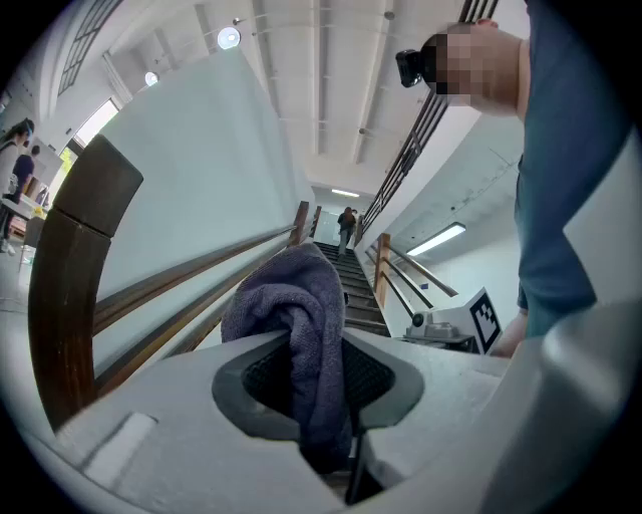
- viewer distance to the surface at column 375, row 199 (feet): 12
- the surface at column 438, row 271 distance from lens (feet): 8
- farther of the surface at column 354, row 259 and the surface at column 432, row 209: surface at column 354, row 259
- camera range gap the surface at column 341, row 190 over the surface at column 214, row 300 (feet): 15
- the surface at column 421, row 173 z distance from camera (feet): 4
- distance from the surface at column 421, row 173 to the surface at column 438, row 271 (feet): 7
